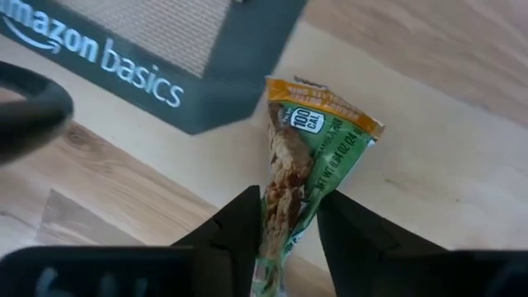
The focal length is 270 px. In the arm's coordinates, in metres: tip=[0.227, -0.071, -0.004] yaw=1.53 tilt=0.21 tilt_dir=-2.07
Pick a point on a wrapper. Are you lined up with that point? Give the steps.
Wrapper: at (284, 210)
Spot straight below the gripper: (290, 197)
Offset right in the image ≈ 0.000 m
Offset up in the image ≈ 0.003 m
Image right, in the arm's axes = (cos(yaw), sin(yaw)) = (cos(1.53), sin(1.53)) = (0.041, 0.999)
Image up, in the arm's axes = (-sin(yaw), cos(yaw)) = (-0.999, 0.041)
Move = offset right * image right + offset up * image up = 0.000 * (0.041, 0.999) + 0.003 * (-0.999, 0.041) = (-0.003, 0.000) m
New position = tip + move = (0.227, -0.071) + (-0.003, 0.000) = (0.224, -0.071) m
Length of the move = sqrt((-0.003)^2 + 0.000^2) = 0.003 m
Lined up (within 0.02 m)? 0.003 < 0.02, so yes
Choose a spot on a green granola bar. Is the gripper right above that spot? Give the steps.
Green granola bar: at (309, 153)
Spot straight below the gripper: (290, 197)
Offset right in the image ≈ 0.007 m
Offset up in the image ≈ 0.022 m
Image right, in the arm's axes = (cos(yaw), sin(yaw)) = (cos(1.53), sin(1.53)) = (0.041, 0.999)
Image up, in the arm's axes = (-sin(yaw), cos(yaw)) = (-0.999, 0.041)
Move = offset right * image right + offset up * image up = 0.007 * (0.041, 0.999) + 0.022 * (-0.999, 0.041) = (-0.022, 0.008) m
New position = tip + move = (0.227, -0.071) + (-0.022, 0.008) = (0.205, -0.063) m
Length of the move = sqrt((-0.022)^2 + 0.008^2) = 0.023 m
Lined up (within 0.02 m)? 0.023 >= 0.02, so no
